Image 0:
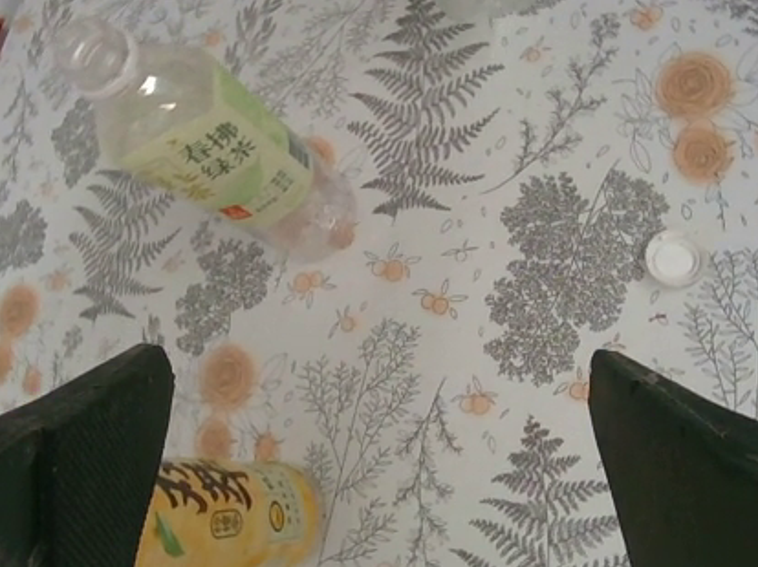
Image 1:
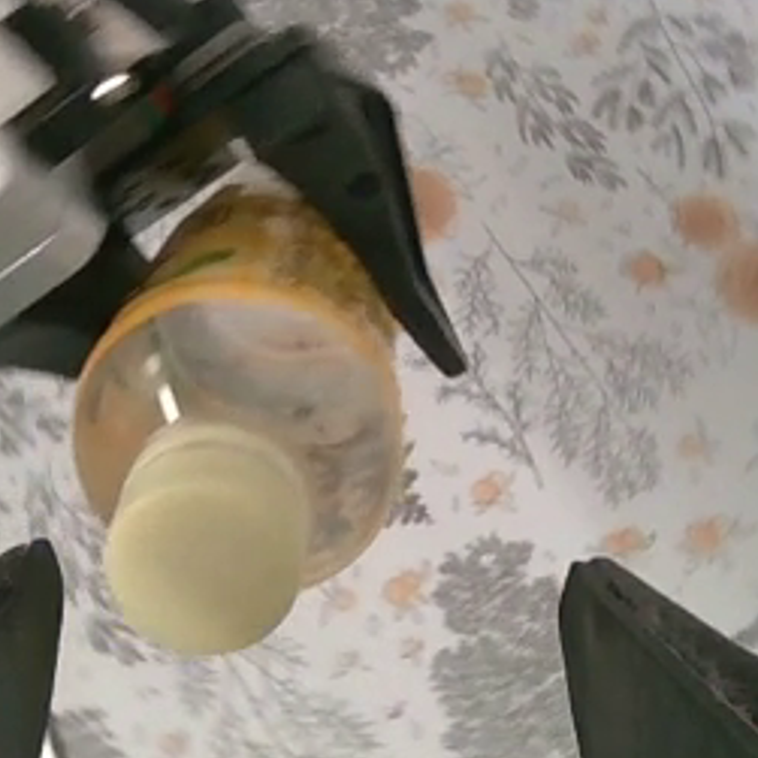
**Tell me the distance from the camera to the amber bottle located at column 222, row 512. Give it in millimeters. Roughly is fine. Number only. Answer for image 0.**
313

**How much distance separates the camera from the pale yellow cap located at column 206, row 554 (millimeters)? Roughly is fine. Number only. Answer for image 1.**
174

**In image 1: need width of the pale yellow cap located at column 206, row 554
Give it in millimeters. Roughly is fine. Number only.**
30

